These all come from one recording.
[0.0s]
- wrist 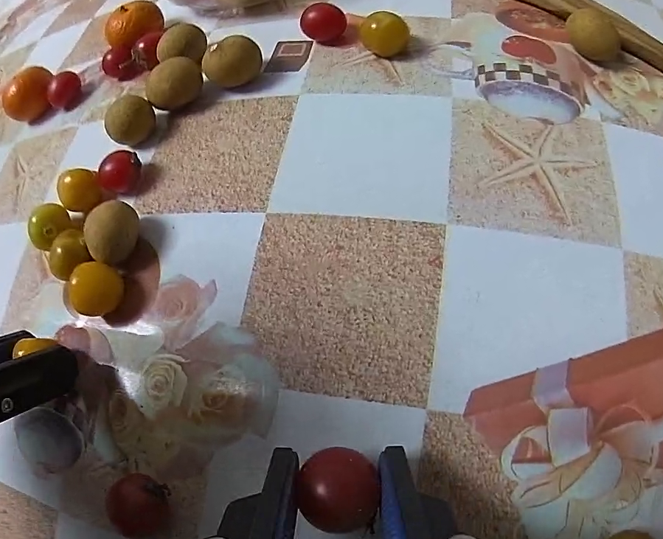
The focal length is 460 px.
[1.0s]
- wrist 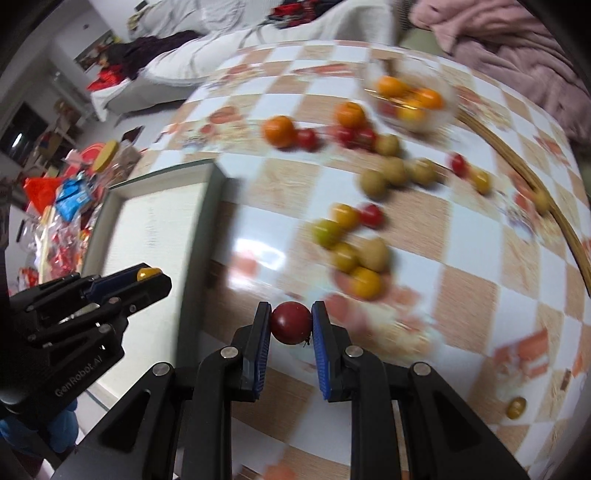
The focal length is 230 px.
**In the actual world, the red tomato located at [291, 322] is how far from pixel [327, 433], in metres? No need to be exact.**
0.12

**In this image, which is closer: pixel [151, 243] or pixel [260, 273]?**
pixel [260, 273]

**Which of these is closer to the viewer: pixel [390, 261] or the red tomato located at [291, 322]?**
red tomato located at [291, 322]

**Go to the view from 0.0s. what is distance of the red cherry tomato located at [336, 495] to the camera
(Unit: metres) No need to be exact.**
0.10

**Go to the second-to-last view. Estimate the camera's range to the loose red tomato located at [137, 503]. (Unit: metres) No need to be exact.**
0.12

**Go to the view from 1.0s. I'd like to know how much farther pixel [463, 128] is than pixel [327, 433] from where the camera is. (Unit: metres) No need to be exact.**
0.05

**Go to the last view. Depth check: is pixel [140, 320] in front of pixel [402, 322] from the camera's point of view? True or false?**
False.

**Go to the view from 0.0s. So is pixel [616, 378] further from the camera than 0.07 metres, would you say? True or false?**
True.

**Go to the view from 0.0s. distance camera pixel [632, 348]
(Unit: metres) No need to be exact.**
0.12

